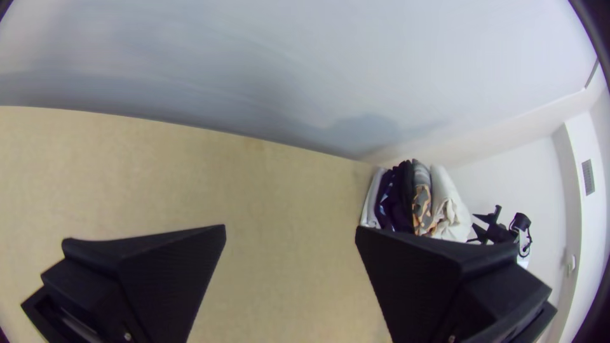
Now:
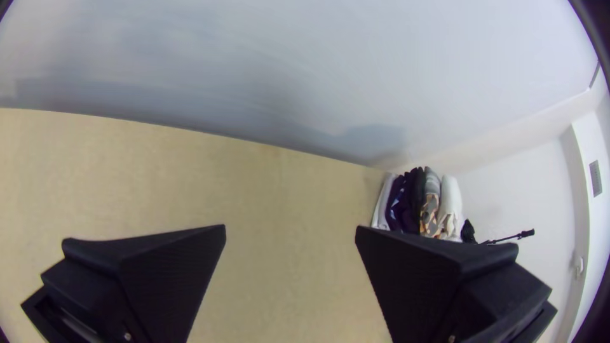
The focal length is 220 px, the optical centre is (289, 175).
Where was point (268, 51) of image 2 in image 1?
[253, 38]
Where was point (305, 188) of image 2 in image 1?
[292, 184]
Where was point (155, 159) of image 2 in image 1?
[132, 154]
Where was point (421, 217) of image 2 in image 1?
[413, 210]
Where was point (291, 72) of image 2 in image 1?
[278, 61]
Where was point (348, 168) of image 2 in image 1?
[337, 162]
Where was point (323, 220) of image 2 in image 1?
[311, 217]
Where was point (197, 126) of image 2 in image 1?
[179, 118]
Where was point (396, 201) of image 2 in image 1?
[385, 196]
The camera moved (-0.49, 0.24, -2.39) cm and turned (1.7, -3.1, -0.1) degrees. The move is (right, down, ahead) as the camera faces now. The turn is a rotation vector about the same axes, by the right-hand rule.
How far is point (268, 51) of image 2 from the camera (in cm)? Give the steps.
Same point in image 1: (253, 38)
Lens distortion: too large to triangulate
Estimated depth ~ 33.2 cm
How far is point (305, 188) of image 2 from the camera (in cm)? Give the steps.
Same point in image 1: (292, 184)
Lens distortion: small
With the camera's turn undone = (292, 184) rotated by (-1.7, 3.1, 0.1) degrees = (304, 191)
Parallax in y = 191 - 188 = 3 px, too small to triangulate
Estimated depth ~ 43.5 cm
